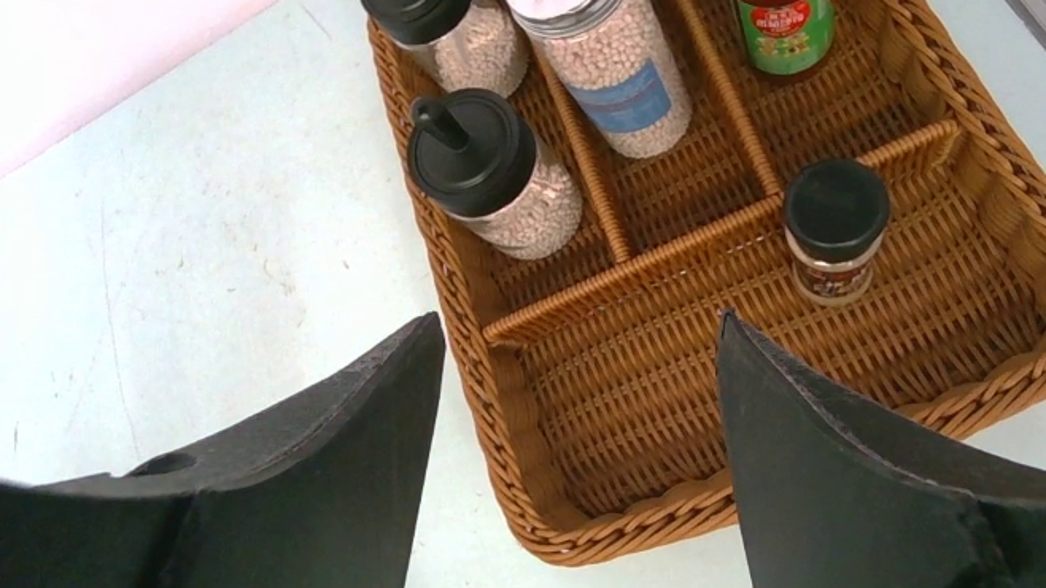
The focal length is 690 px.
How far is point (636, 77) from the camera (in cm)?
34.4
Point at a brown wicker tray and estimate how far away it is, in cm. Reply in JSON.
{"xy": [983, 323], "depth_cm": 33.9}
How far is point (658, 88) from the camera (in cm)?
36.3
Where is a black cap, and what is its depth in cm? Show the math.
Pixel: (472, 140)
Edges: (407, 153), (536, 153)
Apparent size = 536 - 407 = 129 px
Actual size ≈ 6.5 cm
Depth = focal length · actual size / apparent size = 690 · 6.5 / 129 = 34.8 cm
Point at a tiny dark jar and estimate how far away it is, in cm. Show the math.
Pixel: (838, 207)
Edges: (787, 232), (883, 232)
Apparent size = 883 - 787 = 96 px
Actual size ≈ 3.6 cm
Depth = focal length · actual size / apparent size = 690 · 3.6 / 96 = 25.9 cm
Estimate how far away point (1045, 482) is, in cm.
6.7
